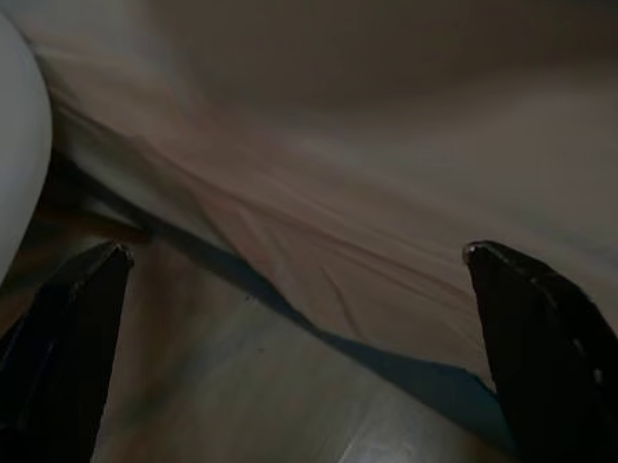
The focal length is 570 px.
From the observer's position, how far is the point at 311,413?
2.223 feet

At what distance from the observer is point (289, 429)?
2.201 ft

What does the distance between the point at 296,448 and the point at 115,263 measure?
60.7 centimetres

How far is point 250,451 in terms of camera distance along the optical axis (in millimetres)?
660

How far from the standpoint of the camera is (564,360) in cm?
8.2

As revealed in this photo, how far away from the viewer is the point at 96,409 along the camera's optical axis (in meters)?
0.09

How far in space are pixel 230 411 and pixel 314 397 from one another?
10.4 cm

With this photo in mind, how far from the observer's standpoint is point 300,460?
25.70 inches

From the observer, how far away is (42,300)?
79mm

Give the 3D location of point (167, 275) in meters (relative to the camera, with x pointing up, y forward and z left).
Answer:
(-0.061, 0.771, 0.196)

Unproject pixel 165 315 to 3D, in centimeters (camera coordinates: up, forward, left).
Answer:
(-11.3, 74.7, 19.3)

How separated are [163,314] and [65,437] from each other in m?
0.69

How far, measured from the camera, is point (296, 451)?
0.66 meters

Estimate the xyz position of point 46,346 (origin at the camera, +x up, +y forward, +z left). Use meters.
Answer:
(-0.015, 0.073, 0.035)

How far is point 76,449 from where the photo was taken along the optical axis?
81 millimetres
